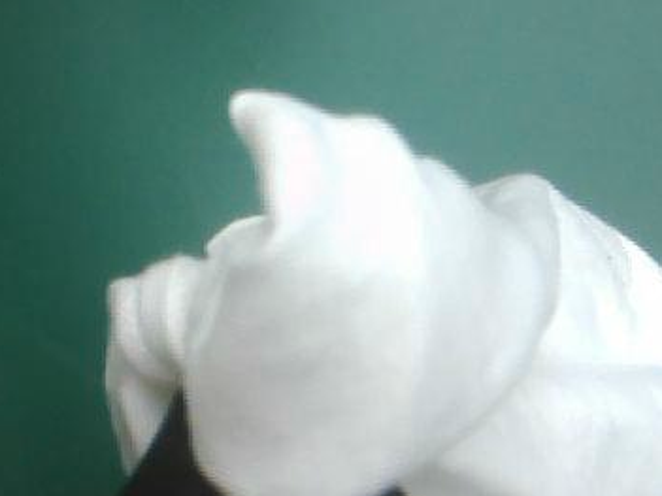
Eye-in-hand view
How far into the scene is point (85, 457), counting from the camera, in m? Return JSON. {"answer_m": 0.258}
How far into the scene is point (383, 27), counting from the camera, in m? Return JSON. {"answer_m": 0.309}
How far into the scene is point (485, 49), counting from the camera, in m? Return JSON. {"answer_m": 0.305}
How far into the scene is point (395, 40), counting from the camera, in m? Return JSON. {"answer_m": 0.307}
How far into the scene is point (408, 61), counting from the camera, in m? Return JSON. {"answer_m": 0.304}
